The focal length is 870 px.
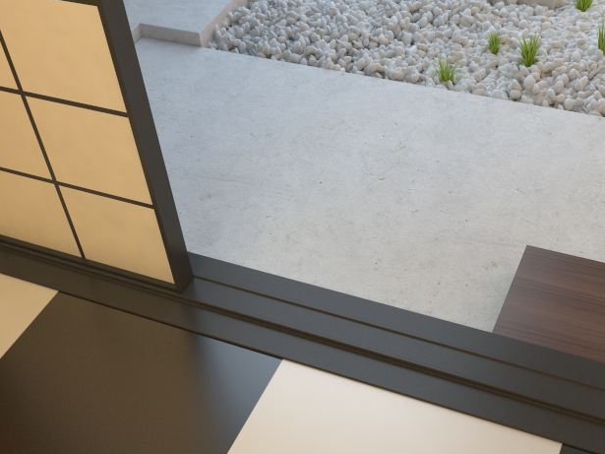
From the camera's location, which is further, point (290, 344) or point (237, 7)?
point (237, 7)

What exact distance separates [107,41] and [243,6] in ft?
6.52

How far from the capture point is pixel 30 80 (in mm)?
1958

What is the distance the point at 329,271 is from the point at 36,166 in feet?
2.72

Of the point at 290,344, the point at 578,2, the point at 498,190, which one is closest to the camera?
the point at 290,344

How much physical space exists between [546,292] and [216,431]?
2.94ft

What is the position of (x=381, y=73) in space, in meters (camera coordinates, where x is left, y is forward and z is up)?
(-0.29, 3.24, 0.56)

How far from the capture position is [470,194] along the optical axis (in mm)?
2640

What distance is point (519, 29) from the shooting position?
11.0 ft

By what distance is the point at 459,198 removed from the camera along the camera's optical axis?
2.63 m

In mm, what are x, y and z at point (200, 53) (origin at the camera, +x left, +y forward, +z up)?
(392, 3393, 662)

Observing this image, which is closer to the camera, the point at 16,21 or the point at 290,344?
the point at 16,21

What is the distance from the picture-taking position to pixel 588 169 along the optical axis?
268cm

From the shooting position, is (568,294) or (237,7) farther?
(237,7)

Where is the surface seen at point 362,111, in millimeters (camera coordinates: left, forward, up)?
(-206, 3012, 393)

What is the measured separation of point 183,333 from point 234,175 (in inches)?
31.3

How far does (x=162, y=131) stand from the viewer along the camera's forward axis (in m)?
3.03

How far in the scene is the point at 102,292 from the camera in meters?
2.27

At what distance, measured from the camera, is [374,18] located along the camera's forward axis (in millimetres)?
3533

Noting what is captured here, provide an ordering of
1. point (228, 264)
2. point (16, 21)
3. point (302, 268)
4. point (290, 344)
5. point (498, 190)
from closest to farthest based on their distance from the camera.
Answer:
1. point (16, 21)
2. point (290, 344)
3. point (228, 264)
4. point (302, 268)
5. point (498, 190)

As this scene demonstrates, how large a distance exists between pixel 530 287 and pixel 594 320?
182 mm

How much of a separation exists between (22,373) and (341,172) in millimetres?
1177

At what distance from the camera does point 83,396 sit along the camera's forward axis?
6.66 feet
